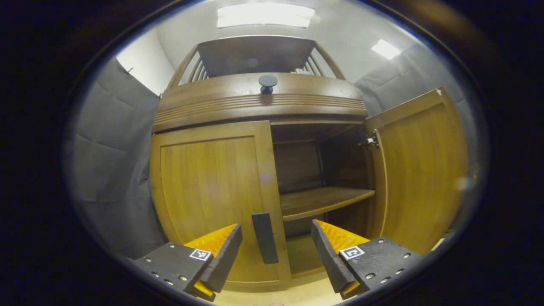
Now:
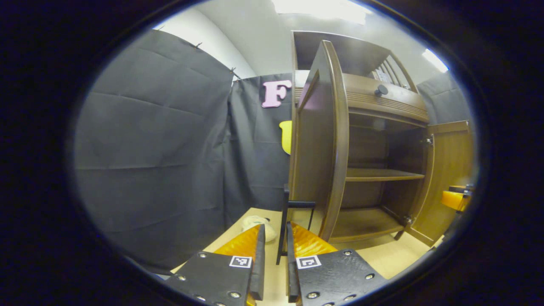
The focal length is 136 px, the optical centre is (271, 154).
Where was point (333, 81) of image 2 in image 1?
moved
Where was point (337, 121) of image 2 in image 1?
moved
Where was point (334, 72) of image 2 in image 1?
moved
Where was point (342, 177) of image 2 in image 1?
moved
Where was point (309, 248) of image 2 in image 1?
on the gripper
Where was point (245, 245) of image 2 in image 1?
on the gripper
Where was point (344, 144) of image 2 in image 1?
moved
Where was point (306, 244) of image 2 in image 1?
on the gripper
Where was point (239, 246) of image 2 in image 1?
on the gripper
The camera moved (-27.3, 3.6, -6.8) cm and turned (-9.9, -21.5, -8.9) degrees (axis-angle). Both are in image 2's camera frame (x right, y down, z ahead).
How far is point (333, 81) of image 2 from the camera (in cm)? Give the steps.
Match in image 1: it moved, so can't triangulate
Estimated depth ≈ 11.2 cm
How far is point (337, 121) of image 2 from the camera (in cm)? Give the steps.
Match in image 1: it moved, so can't triangulate
Estimated depth ≈ 11.5 cm
